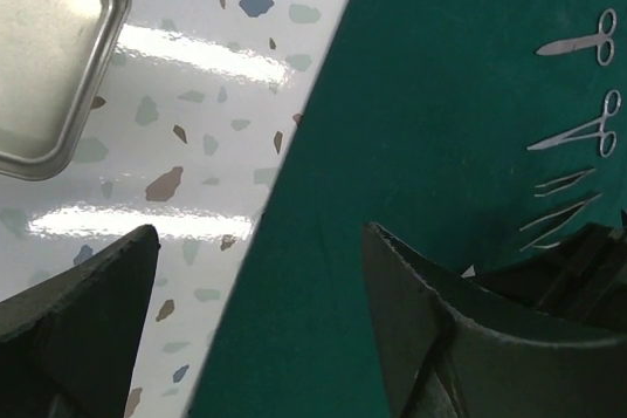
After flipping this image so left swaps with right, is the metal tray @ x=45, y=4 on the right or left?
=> right
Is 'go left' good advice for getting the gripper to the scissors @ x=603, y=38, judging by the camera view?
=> no
